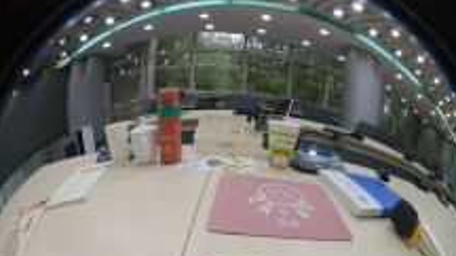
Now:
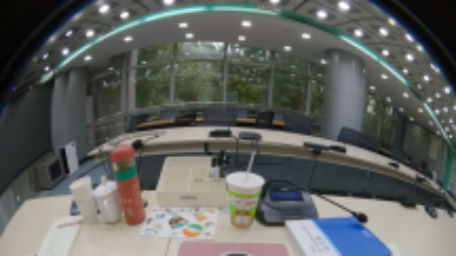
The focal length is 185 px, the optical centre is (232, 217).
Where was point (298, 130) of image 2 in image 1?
[317, 120]
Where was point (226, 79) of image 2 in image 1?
[246, 70]
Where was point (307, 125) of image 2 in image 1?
[325, 118]
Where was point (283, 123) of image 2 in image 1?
[303, 114]
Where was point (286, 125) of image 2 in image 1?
[305, 116]
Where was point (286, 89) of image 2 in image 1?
[303, 85]
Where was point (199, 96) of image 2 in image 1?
[216, 87]
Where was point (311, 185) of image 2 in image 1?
hidden
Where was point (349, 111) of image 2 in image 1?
[365, 106]
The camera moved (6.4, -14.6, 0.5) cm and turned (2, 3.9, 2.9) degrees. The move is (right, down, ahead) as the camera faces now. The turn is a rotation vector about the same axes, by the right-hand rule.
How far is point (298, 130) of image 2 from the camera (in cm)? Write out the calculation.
Match in image 1: (317, 120)
Lens distortion: too large to triangulate
Estimated depth: about 329.3 cm
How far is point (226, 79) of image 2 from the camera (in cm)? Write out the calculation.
Match in image 1: (246, 70)
Lens distortion: too large to triangulate
Estimated depth: about 390.2 cm
